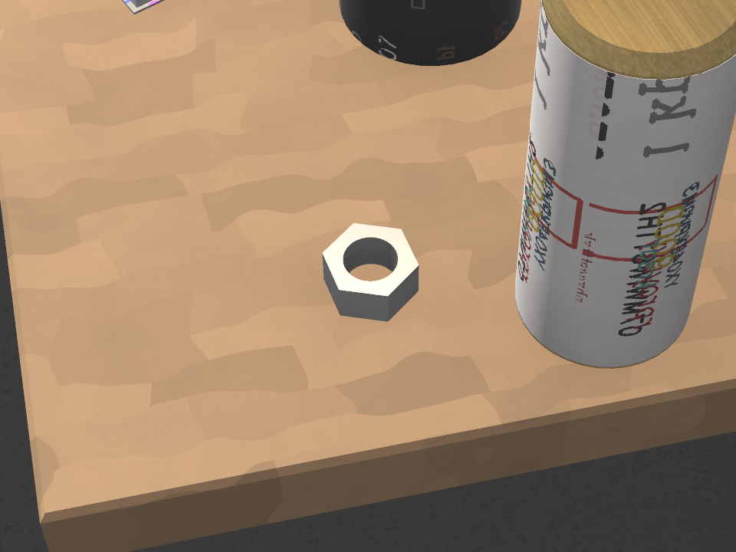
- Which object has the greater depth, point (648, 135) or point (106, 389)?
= point (106, 389)
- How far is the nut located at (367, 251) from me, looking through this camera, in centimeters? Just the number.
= 55.0
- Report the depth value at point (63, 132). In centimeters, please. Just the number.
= 58.9
